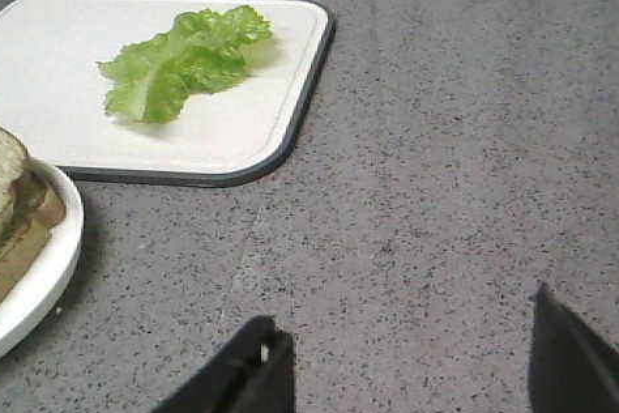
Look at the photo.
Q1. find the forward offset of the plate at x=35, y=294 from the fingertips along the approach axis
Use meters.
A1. 0.21

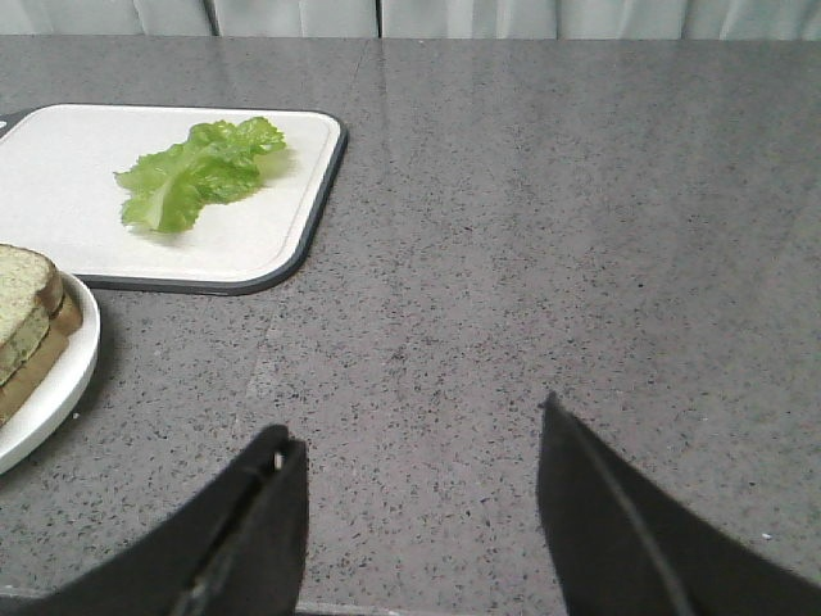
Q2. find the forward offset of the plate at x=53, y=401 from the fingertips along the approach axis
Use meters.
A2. 0.21

